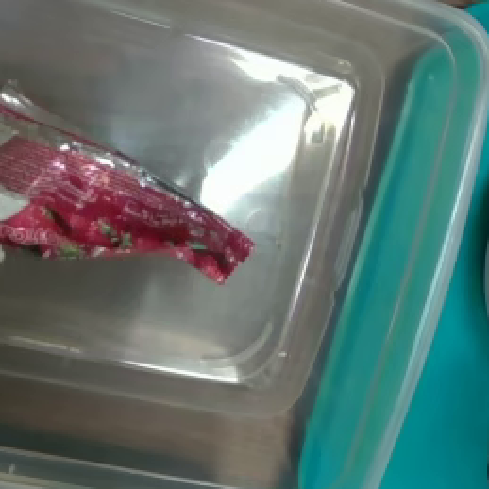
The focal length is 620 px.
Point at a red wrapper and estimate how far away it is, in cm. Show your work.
Pixel: (106, 210)
Endpoints: (68, 255), (131, 159)
Size in pixels = √((131 - 68)² + (255 - 159)²) = 115 px
Physical size ≈ 5.0 cm
Depth = focal length · physical size / size in pixels = 620 · 5.0 / 115 = 27.0 cm
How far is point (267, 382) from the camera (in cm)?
31.3
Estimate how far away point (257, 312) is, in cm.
30.8
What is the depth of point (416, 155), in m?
0.292
